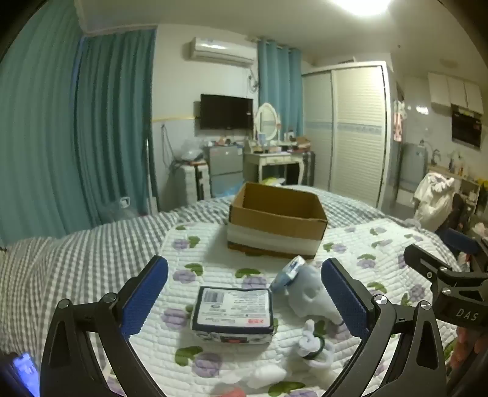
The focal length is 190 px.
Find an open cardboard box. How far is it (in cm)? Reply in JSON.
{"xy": [276, 218], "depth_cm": 36.9}
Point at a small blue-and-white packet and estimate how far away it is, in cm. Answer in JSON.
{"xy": [290, 270], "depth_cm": 28.5}
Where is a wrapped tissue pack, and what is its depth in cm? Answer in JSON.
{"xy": [233, 313], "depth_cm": 22.6}
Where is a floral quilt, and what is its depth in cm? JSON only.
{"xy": [207, 253], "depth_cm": 40.7}
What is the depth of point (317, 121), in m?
2.433
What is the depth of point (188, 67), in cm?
167.2
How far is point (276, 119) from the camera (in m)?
2.380
